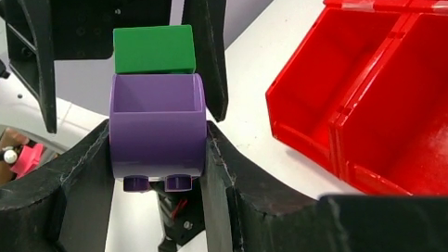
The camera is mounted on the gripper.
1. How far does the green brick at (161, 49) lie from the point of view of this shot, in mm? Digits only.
145
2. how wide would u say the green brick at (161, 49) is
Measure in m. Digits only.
0.019
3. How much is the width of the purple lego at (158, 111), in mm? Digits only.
33
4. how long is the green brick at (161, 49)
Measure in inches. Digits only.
1.2
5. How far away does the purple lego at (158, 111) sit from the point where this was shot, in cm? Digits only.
13.4
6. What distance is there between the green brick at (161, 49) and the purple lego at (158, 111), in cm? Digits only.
2.6
